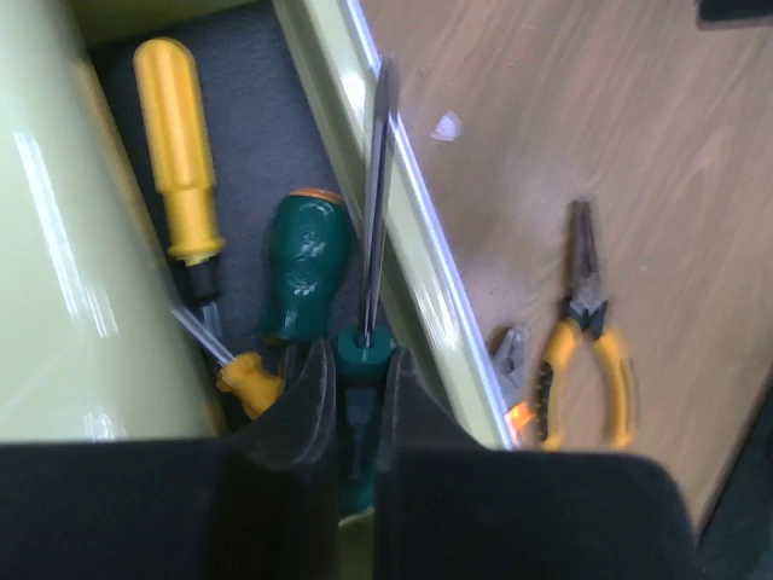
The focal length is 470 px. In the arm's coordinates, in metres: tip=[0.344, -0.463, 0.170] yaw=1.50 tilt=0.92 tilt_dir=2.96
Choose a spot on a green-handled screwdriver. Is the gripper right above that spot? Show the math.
Green-handled screwdriver: pixel (364, 349)
Spot straight below the gripper: (369, 355)
Gap right in the picture ~ -0.003 m
Gap up in the picture ~ 0.003 m
Picture right, in the arm's axes = (cos(yaw), sin(yaw)) = (cos(1.50), sin(1.50)) = (0.071, 0.997)
Picture up, in the arm's axes = (-sin(yaw), cos(yaw)) = (-0.997, 0.071)
Move = gap right * picture right + gap up * picture up = -0.003 * (0.071, 0.997) + 0.003 * (-0.997, 0.071) = (-0.003, -0.003) m
New position = tip + move = (0.344, -0.463) + (-0.003, -0.003) = (0.341, -0.466) m
Length of the move = sqrt((-0.003)**2 + (-0.003)**2) = 0.004 m
Lined up (within 0.02 m)? 0.004 < 0.02, so yes
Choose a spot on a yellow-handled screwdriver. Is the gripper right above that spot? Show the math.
Yellow-handled screwdriver: pixel (164, 67)
Spot straight below the gripper: (369, 355)
Gap right in the picture ~ -0.074 m
Gap up in the picture ~ 0.106 m
Picture right, in the arm's axes = (cos(yaw), sin(yaw)) = (cos(1.50), sin(1.50)) = (0.071, 0.997)
Picture up, in the arm's axes = (-sin(yaw), cos(yaw)) = (-0.997, 0.071)
Move = gap right * picture right + gap up * picture up = -0.074 * (0.071, 0.997) + 0.106 * (-0.997, 0.071) = (-0.111, -0.066) m
New position = tip + move = (0.344, -0.463) + (-0.111, -0.066) = (0.233, -0.529) m
Length of the move = sqrt((-0.111)**2 + (-0.066)**2) = 0.129 m
Lined up (within 0.02 m)? 0.129 >= 0.02, so no
